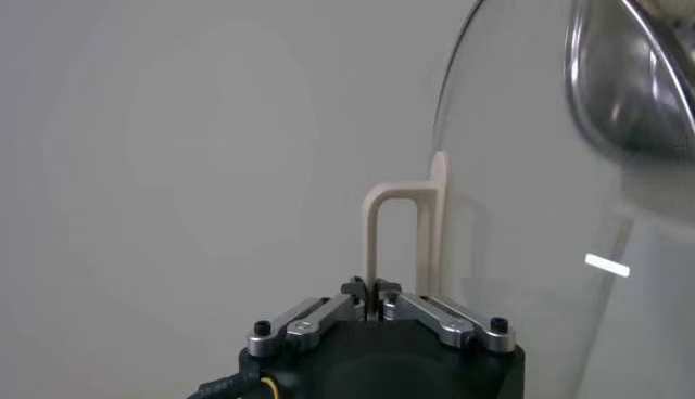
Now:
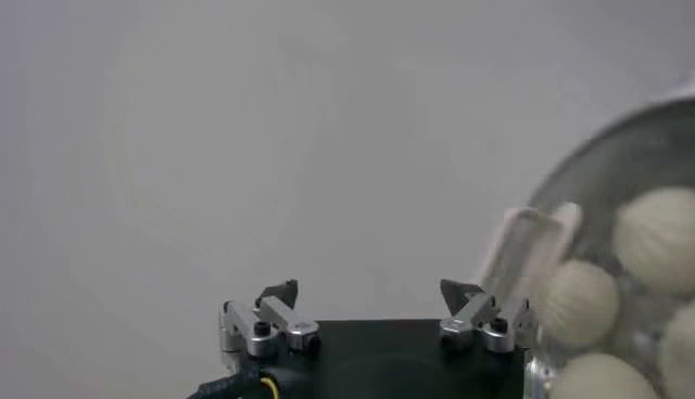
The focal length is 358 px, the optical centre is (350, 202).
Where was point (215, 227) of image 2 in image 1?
[250, 70]
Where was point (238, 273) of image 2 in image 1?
[288, 115]
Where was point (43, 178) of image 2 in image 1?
[60, 68]
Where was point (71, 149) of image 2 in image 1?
[72, 26]
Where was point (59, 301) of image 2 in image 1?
[124, 191]
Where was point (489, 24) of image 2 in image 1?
out of view
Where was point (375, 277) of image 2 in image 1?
[438, 82]
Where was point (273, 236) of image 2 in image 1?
[314, 64]
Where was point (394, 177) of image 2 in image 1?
out of view
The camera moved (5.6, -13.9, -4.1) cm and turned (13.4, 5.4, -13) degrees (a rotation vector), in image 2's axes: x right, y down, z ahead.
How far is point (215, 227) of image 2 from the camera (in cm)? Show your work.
Same point in image 1: (250, 70)
Lens distortion: small
With the camera's turn undone = (250, 70) rotated by (-13.4, -5.4, 13) degrees = (243, 135)
Parallax in y = 135 - 227 = -92 px
Pixels from centre = 135 - 202 = -67 px
Depth = (focal length * move down - pixels from centre * move ahead) / parallax = (358 * (-13.9) - (-67) * (-4.1)) / (-92) = (-4976.2 - 274.7) / (-92) = -5250.9 / (-92) = 57.1 cm
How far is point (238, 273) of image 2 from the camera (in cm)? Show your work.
Same point in image 1: (288, 115)
Lens distortion: small
With the camera's turn undone = (288, 115) rotated by (-13.4, -5.4, 13) degrees = (267, 184)
Parallax in y = 184 - 273 = -89 px
Pixels from centre = 184 - 202 = -18 px
Depth = (focal length * move down - pixels from centre * move ahead) / parallax = (358 * (-13.9) - (-18) * (-4.1)) / (-89) = (-4976.2 - 73.8) / (-89) = -5050 / (-89) = 56.7 cm
